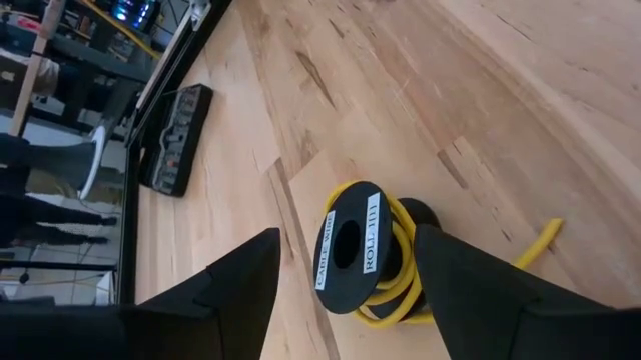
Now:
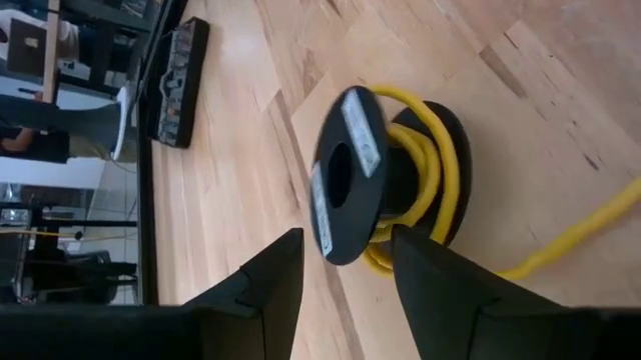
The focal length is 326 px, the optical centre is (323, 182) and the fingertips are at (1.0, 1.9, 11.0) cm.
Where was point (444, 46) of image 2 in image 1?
[413, 145]
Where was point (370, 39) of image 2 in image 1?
[358, 130]
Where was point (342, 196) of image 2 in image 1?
[346, 261]
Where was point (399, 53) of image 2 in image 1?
[380, 144]
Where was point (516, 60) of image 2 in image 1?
[460, 162]
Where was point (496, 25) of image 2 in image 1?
[447, 136]
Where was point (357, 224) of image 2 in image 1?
[359, 283]
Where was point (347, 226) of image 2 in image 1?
[347, 284]
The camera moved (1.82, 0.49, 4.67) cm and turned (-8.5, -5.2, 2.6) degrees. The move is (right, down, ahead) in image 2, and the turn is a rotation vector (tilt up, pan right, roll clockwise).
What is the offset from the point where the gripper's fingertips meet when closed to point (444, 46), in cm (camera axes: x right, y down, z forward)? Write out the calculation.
Match in image 1: (413, 145)
Lens distortion: small
Without the rotation = (413, 145) rotated by (8.5, 5.2, -2.6) degrees = (446, 88)
Shift in y = 88 - 46 = 42 px
Pixels from centre = 88 - 182 = -94 px
Depth = (focal length · move down - pixels from centre · move ahead) / shift = (326 · 0.49 - (-94) · 4.67) / 42 = (159.74 - (-438.98)) / 42 = 598.72 / 42 = 14.3 cm
Right of the camera ≈ 5.4 cm
Down from the camera ≈ -6.1 cm
Offset = (right, down, depth) - fingertips = (5.4, -6.1, 14.3) - (1.0, 1.9, 11.0) = (4.4, -8.0, 3.3) cm
Between the fingers? no
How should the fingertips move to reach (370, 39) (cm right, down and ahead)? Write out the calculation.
Match in image 1: (358, 130)
Lens distortion: small
Without the rotation = (358, 130) rotated by (8.5, 5.2, -2.6) degrees = (387, 75)
Shift in y = 75 - 39 = 36 px
Pixels from centre = 75 - 182 = -107 px
Depth = (focal length · move down - pixels from centre · move ahead) / shift = (326 · 0.49 - (-107) · 4.67) / 36 = (159.74 - (-499.69)) / 36 = 659.43 / 36 = 18.3 cm
Right of the camera = (x - centre x) · depth / focal length = (370 - 323) · 18.3 / 326 = 2.6 cm
Down from the camera = (y - centre y) · depth / focal length = (39 - 182) · 18.3 / 326 = -8.0 cm
Offset = (right, down, depth) - fingertips = (2.6, -8.0, 18.3) - (1.0, 1.9, 11.0) = (1.6, -9.9, 7.3) cm
Between the fingers? no
